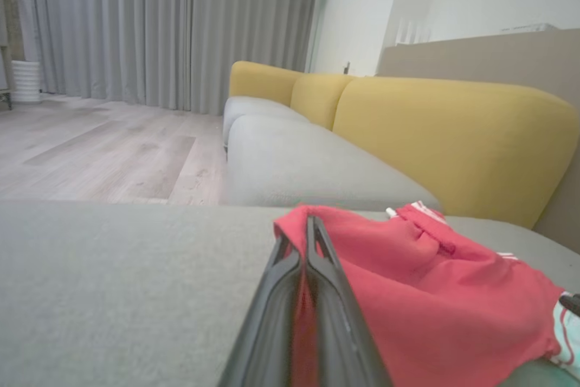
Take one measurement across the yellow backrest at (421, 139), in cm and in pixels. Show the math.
Real span ≈ 108.6 cm
Endpoints: (333, 125), (568, 164)
Apparent span = √((568 - 333)² + (164 - 125)²) = 238 px
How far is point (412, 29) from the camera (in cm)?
167.3
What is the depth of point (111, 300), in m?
0.208
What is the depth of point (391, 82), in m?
1.181
